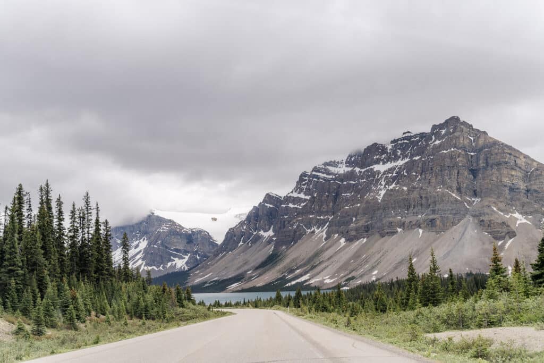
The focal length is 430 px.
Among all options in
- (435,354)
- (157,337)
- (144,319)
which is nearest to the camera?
(435,354)

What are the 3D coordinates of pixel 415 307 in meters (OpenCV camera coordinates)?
(22.06, 19.33, 65.88)

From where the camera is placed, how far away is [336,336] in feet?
86.1

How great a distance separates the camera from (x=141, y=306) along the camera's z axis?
59500 millimetres

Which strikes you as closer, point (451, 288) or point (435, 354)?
point (435, 354)

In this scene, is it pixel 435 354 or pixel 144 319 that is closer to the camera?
pixel 435 354

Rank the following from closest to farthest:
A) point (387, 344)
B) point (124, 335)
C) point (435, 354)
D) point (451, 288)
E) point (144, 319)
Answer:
point (435, 354) → point (387, 344) → point (124, 335) → point (144, 319) → point (451, 288)

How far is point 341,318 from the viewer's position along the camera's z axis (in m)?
46.4

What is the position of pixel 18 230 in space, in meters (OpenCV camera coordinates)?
(-34.86, 6.80, 59.09)

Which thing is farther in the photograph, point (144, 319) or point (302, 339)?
point (144, 319)

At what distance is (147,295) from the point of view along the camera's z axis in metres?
65.8

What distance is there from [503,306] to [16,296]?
47.1m

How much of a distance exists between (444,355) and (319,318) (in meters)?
36.1

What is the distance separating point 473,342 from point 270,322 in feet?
88.4

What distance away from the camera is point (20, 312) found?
146 feet

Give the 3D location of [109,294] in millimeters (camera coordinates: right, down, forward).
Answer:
(-25780, 17916, 67938)

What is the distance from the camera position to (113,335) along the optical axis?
33500 millimetres

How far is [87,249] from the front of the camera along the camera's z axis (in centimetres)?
7256

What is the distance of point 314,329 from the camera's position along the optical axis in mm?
32000

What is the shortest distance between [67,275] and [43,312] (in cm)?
2397

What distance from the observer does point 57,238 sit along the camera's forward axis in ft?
220

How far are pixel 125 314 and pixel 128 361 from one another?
43274 millimetres

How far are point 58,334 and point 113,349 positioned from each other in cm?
2273
